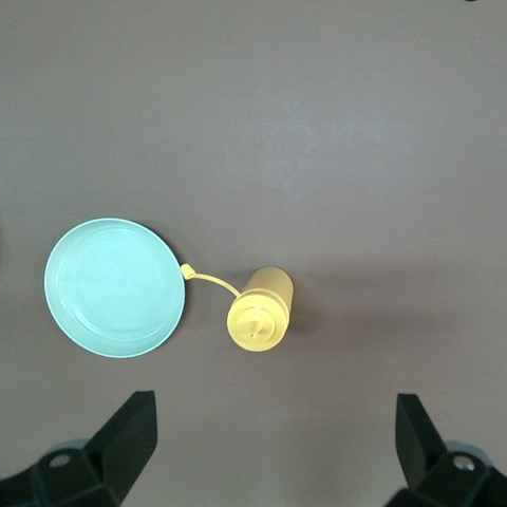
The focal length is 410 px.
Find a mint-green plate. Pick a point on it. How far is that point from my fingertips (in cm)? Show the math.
Where the fingertips would meet: pixel (279, 404), depth ≈ 16.4 cm
Mint-green plate: pixel (112, 277), depth ≈ 57.9 cm
Ahead = object depth − fingertip depth = 57.9 − 16.4 = 41.5 cm
Right of the fingertips ≈ -26.5 cm
Down from the fingertips ≈ -2.8 cm
Straight-line distance = √(ahead² + right² + down²) = √(41.5² + (-26.5)² + (-2.8)²) = 49.3 cm
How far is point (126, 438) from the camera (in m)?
0.124
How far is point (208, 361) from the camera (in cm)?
60.1
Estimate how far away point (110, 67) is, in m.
0.544
